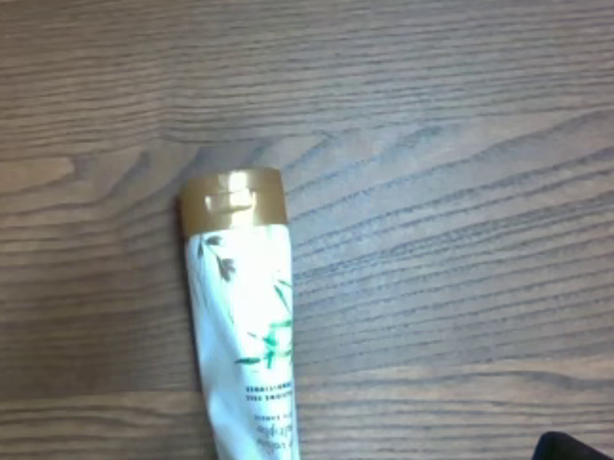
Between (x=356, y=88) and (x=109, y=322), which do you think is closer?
(x=109, y=322)

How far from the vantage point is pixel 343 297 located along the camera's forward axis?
1.037 feet

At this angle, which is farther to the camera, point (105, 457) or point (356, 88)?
point (356, 88)

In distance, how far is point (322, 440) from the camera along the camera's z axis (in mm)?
308

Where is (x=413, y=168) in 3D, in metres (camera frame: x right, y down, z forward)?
(0.052, -0.031, 0.326)

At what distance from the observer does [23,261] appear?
0.298m

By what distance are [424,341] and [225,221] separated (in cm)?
12.1

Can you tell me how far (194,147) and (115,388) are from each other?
0.425ft

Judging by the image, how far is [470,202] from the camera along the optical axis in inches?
12.91

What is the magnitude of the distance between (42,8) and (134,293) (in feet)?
0.524

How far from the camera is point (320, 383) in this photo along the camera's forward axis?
1.020ft

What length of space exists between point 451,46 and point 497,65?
0.025 m

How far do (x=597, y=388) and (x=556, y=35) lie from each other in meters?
0.177

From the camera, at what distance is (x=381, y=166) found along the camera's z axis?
324 mm

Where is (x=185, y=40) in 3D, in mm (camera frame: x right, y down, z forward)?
(-64, -99, 319)

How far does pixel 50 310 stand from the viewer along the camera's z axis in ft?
0.976

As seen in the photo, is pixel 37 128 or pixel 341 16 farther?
pixel 341 16

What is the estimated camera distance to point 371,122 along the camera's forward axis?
1.070 feet

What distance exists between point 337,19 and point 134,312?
183mm

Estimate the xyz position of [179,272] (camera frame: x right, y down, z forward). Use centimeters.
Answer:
(-6.5, 2.2, 30.7)

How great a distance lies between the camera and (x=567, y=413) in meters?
0.324
